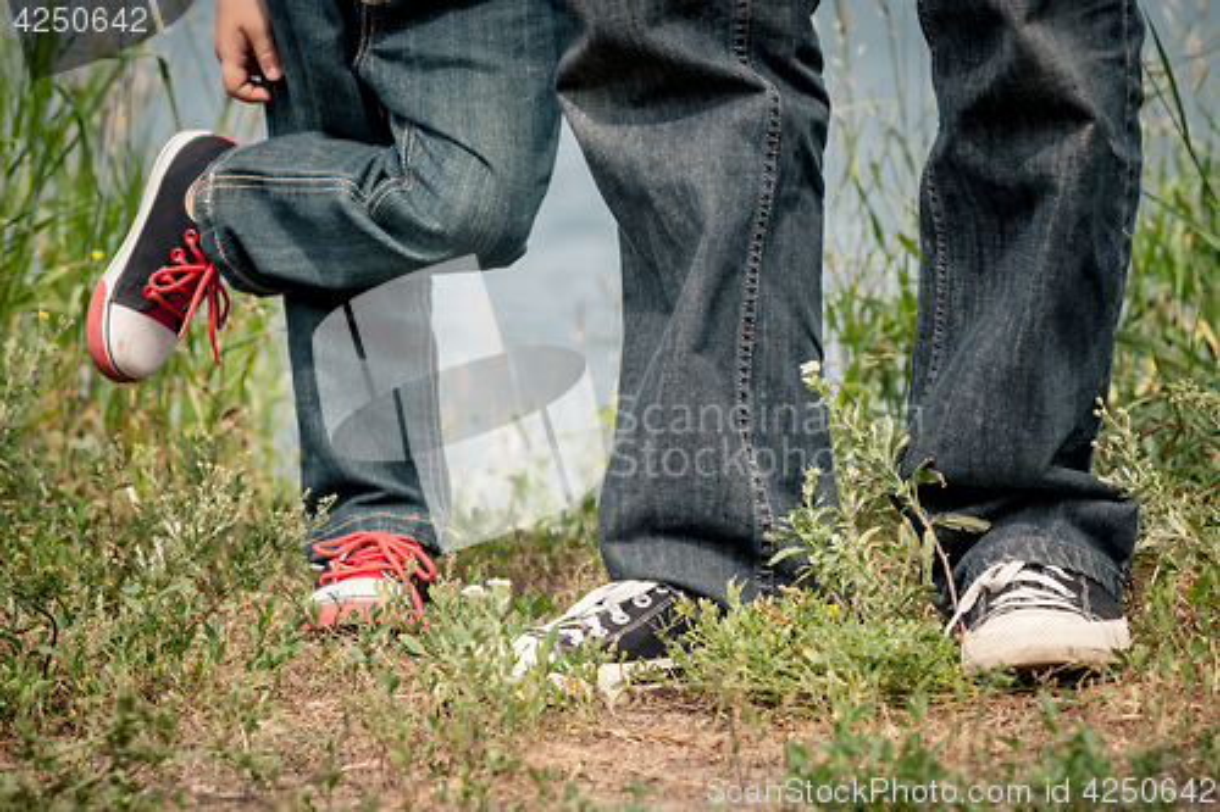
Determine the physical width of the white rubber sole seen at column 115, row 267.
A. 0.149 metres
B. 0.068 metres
B. 0.068 metres
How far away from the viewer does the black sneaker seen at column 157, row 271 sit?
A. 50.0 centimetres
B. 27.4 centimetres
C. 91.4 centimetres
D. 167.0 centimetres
C. 91.4 centimetres
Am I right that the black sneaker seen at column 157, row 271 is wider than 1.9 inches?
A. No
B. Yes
B. Yes
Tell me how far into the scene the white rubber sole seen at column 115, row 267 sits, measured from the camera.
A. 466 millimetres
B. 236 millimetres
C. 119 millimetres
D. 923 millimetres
D. 923 millimetres
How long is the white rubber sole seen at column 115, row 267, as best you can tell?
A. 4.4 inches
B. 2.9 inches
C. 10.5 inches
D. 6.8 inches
D. 6.8 inches
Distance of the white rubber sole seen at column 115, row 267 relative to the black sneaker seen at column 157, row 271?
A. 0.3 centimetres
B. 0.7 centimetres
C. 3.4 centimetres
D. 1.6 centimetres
C. 3.4 centimetres
